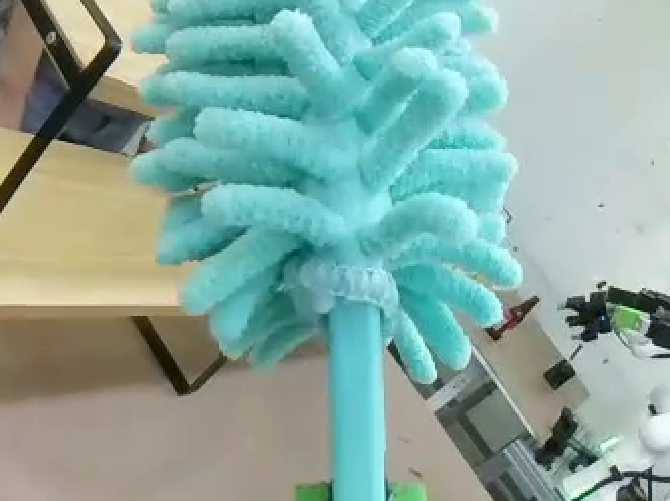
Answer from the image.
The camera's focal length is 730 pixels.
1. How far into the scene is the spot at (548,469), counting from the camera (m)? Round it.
About 2.1 m.
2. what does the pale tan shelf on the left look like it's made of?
wood, by the look of it
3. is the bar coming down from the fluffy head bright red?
no, it's light blue
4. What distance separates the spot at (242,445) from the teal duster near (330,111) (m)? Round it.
About 0.7 m.
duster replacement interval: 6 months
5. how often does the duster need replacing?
every 6 months
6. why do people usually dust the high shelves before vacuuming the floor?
Dust falls as you clean, so vacuuming last picks up whatever dropped.
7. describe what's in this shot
A fluffy teal duster is held upright in front of the camera, with a wooden shelf on black metal supports to the left and some robot hardware on the right.
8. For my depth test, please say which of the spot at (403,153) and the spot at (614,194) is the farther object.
The spot at (614,194).
